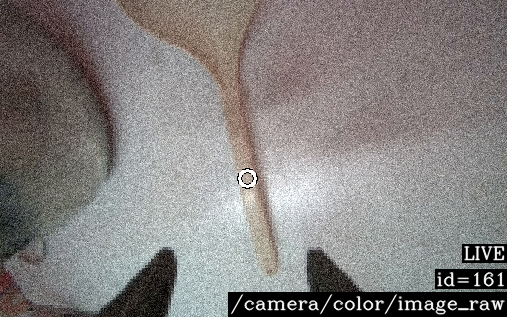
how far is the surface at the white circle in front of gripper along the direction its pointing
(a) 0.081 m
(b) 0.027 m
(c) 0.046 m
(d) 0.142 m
(a) 0.081 m
